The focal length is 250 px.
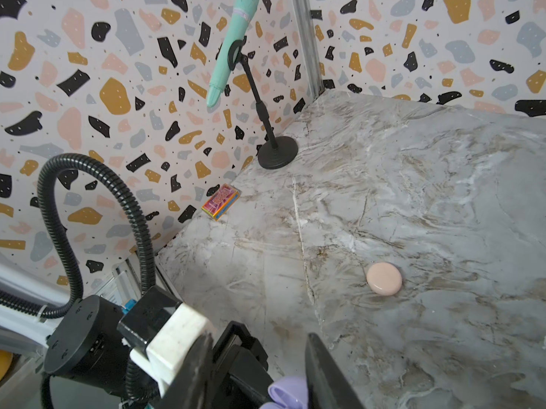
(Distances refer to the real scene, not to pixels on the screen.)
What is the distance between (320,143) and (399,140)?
185mm

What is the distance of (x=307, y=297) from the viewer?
1.428ft

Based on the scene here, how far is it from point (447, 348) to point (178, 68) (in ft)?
2.259

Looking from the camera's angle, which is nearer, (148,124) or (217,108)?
(148,124)

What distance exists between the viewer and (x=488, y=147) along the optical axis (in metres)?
0.508

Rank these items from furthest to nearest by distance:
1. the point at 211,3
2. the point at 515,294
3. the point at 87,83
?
the point at 211,3 > the point at 87,83 > the point at 515,294

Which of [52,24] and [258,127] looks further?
[258,127]

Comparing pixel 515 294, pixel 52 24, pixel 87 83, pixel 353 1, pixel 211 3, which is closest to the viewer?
pixel 515 294

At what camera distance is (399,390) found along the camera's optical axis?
330mm

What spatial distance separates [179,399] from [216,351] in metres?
0.141

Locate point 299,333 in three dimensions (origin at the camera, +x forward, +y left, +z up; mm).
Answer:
(405, -41, -194)

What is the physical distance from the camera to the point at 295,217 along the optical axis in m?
0.550

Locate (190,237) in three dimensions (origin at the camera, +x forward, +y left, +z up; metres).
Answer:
(0.612, 0.208, -0.078)

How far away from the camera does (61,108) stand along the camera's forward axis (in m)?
0.452

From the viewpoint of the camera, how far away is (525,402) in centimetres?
29.4

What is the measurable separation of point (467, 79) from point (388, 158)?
237mm

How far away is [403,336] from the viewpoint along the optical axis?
36.3 cm

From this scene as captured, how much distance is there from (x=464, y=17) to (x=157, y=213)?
0.789m

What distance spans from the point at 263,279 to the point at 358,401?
429mm

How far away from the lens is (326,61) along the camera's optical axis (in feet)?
2.574

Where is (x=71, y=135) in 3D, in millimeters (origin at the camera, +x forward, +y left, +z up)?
(476, 404, 130)

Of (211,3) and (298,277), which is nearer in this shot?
(298,277)

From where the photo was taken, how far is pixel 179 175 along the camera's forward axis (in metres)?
0.657
